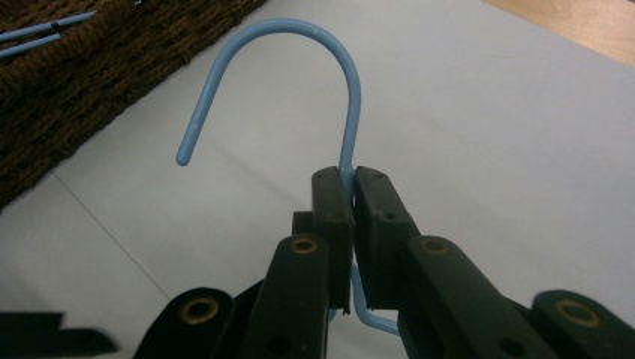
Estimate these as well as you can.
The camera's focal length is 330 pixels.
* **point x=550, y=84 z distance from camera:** 21.6 cm
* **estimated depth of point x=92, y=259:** 18.1 cm
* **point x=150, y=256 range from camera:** 18.1 cm
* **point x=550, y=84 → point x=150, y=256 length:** 27.3 cm
